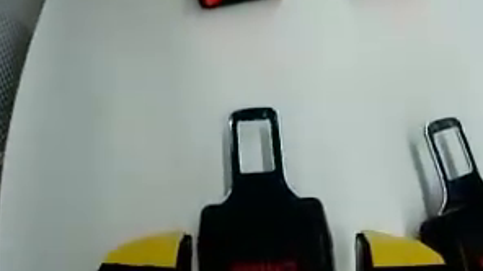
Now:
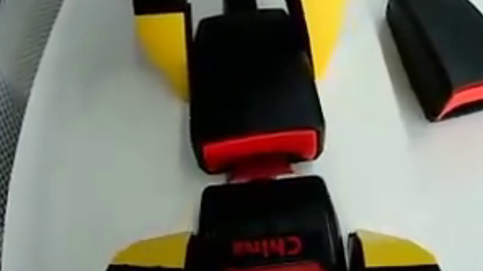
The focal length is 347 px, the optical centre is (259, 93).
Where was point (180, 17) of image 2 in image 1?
out of view
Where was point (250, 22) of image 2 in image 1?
out of view
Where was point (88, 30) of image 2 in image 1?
out of view
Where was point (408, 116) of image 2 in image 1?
out of view
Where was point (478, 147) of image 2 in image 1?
[403, 0]
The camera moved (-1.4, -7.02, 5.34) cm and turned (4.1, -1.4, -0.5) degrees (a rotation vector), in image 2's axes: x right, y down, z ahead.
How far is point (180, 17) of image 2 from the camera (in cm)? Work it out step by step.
In image 1: out of view, so can't triangulate
Depth ≈ 13.1 cm
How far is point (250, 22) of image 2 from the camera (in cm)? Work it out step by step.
In image 1: out of view, so can't triangulate
Depth ≈ 15.5 cm
